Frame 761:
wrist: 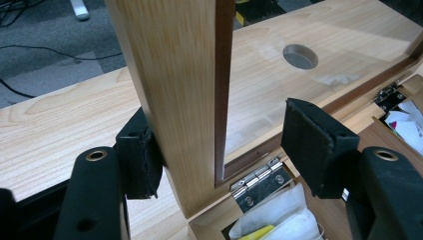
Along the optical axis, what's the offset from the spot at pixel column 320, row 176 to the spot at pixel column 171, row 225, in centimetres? about 10.2 cm
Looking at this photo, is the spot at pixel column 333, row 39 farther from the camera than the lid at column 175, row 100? yes
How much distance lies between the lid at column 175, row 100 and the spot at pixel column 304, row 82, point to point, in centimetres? about 25.1 cm
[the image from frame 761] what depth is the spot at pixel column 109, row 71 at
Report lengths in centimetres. about 110.0 cm
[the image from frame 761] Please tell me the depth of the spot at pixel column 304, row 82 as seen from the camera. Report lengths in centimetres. about 27.4 cm
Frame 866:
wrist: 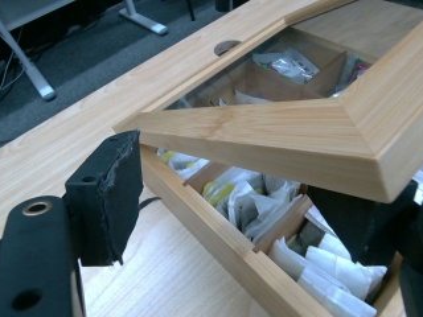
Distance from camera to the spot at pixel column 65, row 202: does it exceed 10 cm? no
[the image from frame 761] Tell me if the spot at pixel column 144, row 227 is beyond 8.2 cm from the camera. yes
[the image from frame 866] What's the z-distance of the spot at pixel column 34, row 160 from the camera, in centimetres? about 35.0 cm
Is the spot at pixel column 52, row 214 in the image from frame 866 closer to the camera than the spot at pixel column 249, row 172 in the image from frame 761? yes
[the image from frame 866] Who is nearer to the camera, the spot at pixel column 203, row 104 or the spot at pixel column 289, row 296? the spot at pixel column 289, row 296
